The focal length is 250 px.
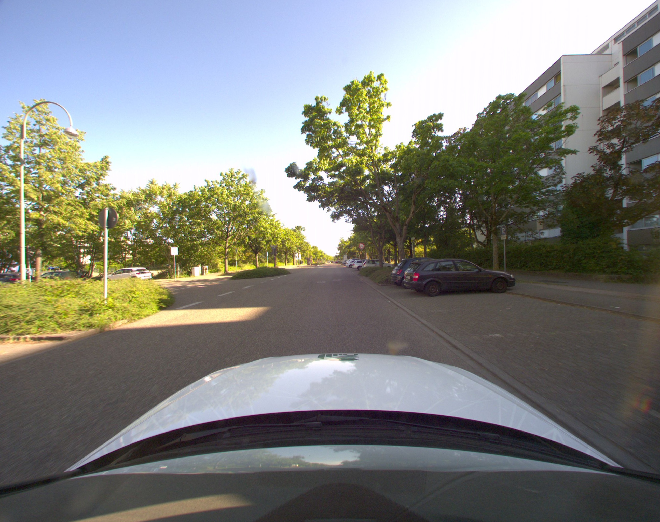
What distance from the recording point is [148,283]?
9018 millimetres

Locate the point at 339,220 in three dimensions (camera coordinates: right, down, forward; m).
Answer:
(0.48, -3.95, 25.32)

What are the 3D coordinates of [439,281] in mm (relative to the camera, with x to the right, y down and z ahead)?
(4012, 817, 9452)

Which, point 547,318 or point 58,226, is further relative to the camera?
point 58,226

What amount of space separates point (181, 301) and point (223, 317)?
4989 millimetres

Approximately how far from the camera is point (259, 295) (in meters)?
11.0

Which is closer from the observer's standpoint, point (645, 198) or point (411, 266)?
point (411, 266)

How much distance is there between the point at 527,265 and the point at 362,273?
12060mm

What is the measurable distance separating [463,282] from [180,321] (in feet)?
31.2

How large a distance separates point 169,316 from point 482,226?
25.8 metres

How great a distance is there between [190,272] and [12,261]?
1749 centimetres

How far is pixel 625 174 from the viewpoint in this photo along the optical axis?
12140 mm

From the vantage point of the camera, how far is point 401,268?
12422 mm

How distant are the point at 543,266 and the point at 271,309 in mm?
16843

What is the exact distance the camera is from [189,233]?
2575 cm

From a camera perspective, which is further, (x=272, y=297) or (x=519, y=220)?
(x=519, y=220)

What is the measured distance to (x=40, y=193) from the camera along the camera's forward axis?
12111mm

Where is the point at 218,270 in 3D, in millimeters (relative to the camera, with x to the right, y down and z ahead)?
(-14822, 1312, 31577)

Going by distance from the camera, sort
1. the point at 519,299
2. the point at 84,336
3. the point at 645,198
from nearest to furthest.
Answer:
the point at 84,336, the point at 519,299, the point at 645,198

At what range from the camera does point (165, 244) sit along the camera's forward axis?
25.3 metres

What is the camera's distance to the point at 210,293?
41.2 feet

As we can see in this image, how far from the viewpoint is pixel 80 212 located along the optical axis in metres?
13.7

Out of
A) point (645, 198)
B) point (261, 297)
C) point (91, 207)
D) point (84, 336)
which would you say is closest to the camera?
point (84, 336)
